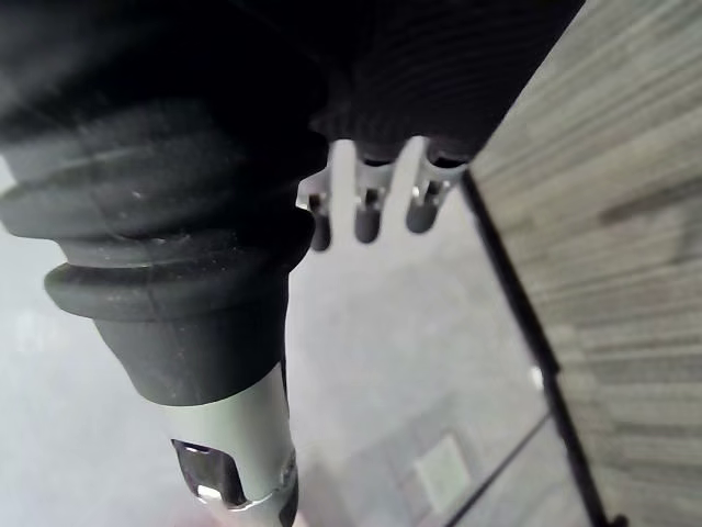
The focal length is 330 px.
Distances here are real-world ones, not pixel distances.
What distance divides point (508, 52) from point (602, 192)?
2.154ft

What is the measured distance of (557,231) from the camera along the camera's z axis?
0.64 meters

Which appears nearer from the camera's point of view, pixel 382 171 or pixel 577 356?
pixel 382 171

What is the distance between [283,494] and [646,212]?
68.5 cm

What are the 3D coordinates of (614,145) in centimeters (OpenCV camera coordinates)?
(44.4, -21.5, 53.7)

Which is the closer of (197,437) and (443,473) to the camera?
(197,437)

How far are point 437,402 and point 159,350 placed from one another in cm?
59.3

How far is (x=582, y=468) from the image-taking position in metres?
0.73

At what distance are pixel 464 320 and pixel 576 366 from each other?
25.1cm

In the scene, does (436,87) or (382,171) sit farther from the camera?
(382,171)

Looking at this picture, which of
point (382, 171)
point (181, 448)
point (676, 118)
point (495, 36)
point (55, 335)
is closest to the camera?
point (495, 36)

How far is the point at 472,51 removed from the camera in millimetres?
67

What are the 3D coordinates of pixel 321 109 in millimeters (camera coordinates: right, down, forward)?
(-4, -34, 68)

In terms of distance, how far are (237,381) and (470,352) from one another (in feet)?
2.19

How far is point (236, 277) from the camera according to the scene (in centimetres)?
6.1

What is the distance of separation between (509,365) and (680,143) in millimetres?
479

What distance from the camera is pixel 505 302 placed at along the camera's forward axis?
29.31 inches

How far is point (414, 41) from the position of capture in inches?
2.51

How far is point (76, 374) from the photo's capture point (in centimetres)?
33.6

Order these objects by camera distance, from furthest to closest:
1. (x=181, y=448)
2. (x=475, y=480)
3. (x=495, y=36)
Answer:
1. (x=475, y=480)
2. (x=181, y=448)
3. (x=495, y=36)

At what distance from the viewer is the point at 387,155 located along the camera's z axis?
0.391ft

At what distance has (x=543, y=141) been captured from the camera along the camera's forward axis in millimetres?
612

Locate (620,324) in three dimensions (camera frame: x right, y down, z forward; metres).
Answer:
(0.510, 0.087, 0.607)
